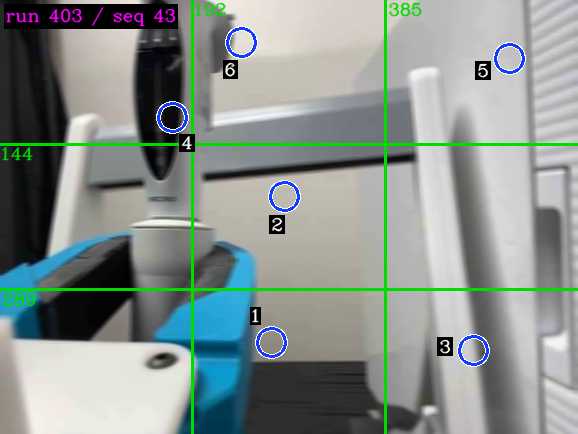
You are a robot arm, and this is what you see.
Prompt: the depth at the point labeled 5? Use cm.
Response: About 22.9 cm

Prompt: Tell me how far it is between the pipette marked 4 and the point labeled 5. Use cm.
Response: About 20.4 cm

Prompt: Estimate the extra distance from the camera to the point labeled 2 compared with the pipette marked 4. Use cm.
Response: About 86.3 cm

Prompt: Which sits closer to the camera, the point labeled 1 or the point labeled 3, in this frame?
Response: The point labeled 3

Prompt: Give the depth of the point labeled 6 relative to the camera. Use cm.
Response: About 102.8 cm

